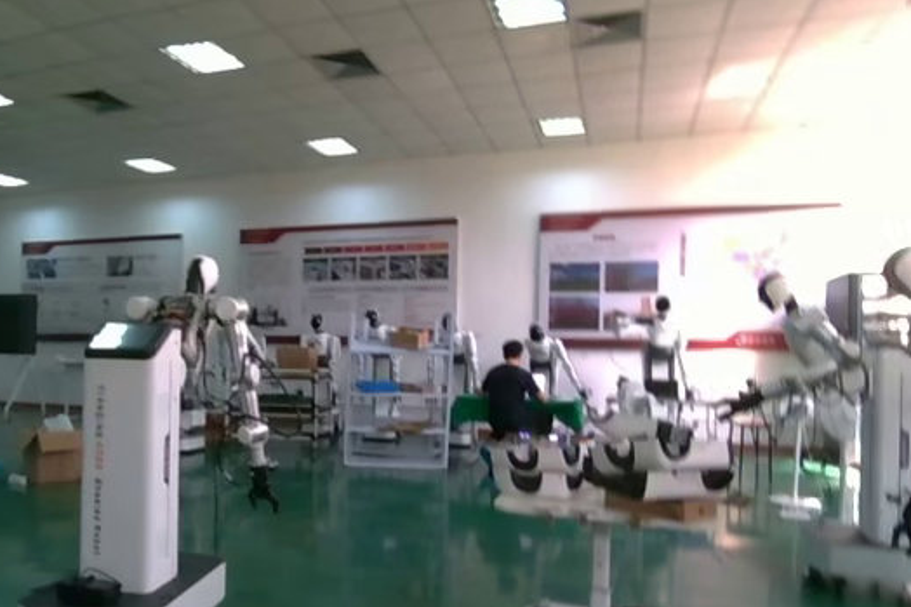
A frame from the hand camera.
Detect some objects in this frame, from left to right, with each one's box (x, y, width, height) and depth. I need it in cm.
wall poster board: [21, 235, 163, 106]; 736.2 cm
cardboard box: [23, 428, 60, 57]; 506.3 cm
ceiling light panel: [162, 42, 83, 31]; 498.4 cm
wall poster board: [240, 219, 217, 122]; 694.1 cm
cardboard box: [276, 344, 42, 26]; 672.7 cm
ceiling light panel: [308, 137, 50, 20]; 674.2 cm
white metal shelf rack: [342, 322, 112, 148]; 584.5 cm
cardboard box: [391, 327, 38, 23]; 600.8 cm
wall poster board: [537, 203, 346, 147]; 611.6 cm
ceiling light panel: [539, 117, 47, 20]; 614.0 cm

